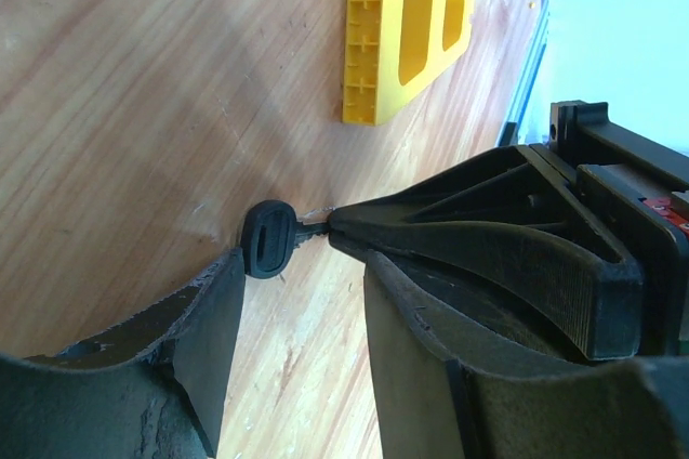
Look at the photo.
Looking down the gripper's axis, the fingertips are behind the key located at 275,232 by 0.5 inches.
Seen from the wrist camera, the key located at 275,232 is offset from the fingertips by 0.3 inches left.
